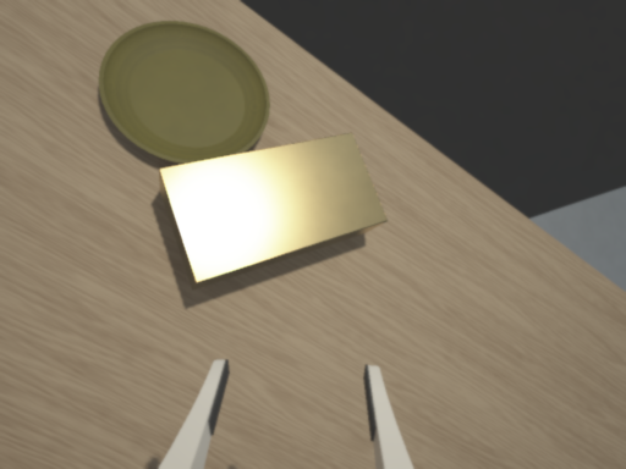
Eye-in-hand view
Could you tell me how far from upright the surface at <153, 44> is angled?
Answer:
About 64 degrees
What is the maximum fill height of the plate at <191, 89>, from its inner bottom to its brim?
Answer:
About 1.1 cm
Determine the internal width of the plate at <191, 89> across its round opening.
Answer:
About 12.9 cm
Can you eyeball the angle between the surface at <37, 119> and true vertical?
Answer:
About 90 degrees
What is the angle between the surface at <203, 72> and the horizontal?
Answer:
About 0 degrees
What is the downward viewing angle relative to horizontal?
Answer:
About 64 degrees
